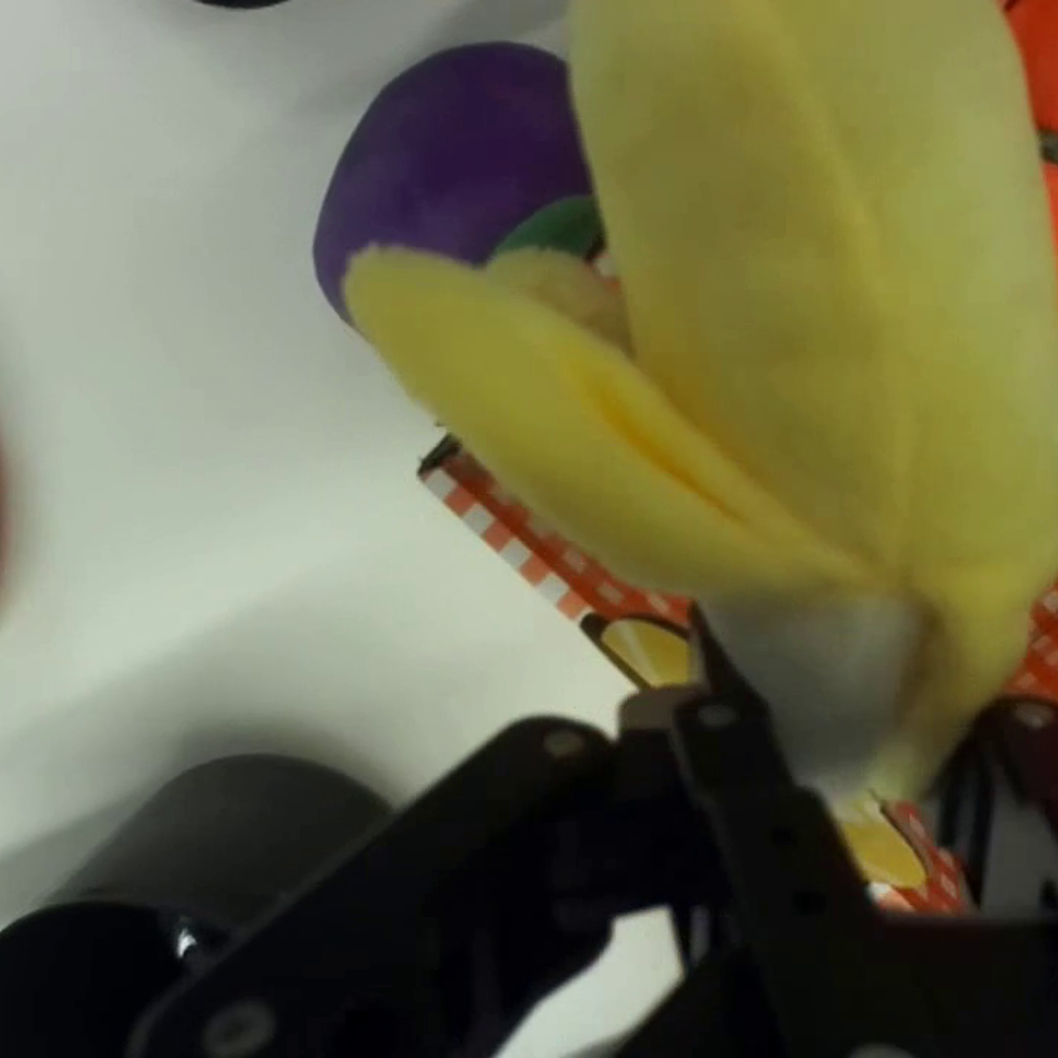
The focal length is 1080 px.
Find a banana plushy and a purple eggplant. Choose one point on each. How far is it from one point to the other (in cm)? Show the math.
Banana plushy: pixel (776, 416), depth ~ 12.5 cm
Purple eggplant: pixel (463, 178), depth ~ 24.2 cm
Gap in the image plane ~ 8.4 cm
Depth gap = 24.2 - 12.5 = 11.7 cm
Distance = sqrt(gap in the image plane**2 + depth gap**2) = sqrt(8.4**2 + 11.7**2) = 14.4 cm
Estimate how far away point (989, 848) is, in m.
0.122
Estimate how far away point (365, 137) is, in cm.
25.4
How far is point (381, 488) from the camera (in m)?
0.324
